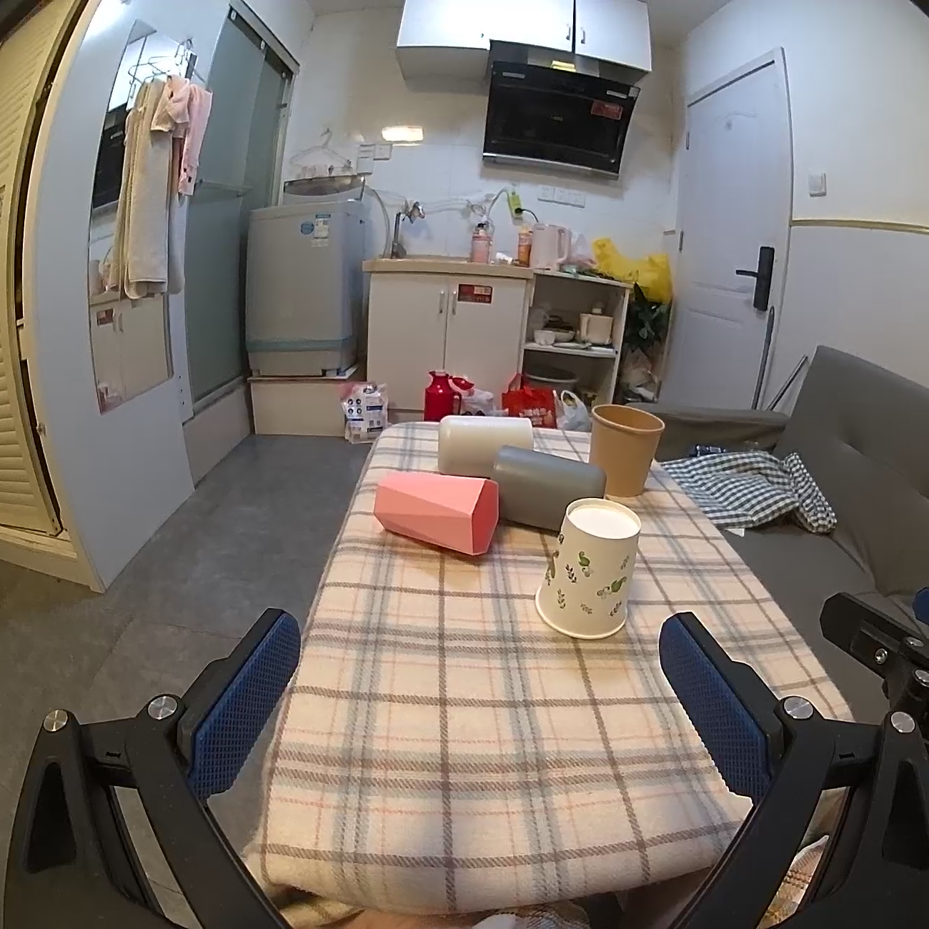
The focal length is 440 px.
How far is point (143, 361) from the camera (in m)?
1.022
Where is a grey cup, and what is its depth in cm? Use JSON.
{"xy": [547, 486], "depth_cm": 39.3}
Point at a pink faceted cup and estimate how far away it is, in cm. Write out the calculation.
Position in the image: (439, 512)
Edge pixels: (432, 545), (441, 475)
Size in pixels = √((441 − 432)² + (545 − 475)²) = 71 px
Physical size ≈ 5.9 cm
Depth = focal length × physical size / size in pixels = 440 × 5.9 / 71 = 36.6 cm
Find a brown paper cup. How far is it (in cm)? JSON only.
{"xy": [626, 448], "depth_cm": 47.3}
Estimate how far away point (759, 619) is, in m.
0.314
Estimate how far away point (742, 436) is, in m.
1.128
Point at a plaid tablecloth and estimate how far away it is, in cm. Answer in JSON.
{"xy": [494, 684], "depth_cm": 25.7}
